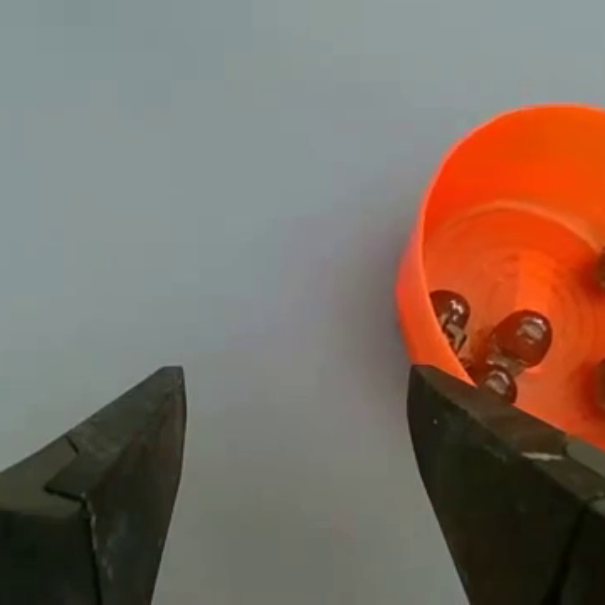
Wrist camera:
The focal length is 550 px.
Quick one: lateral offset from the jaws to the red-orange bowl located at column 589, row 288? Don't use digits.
right by twelve centimetres

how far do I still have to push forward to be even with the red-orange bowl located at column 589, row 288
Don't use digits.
ten centimetres

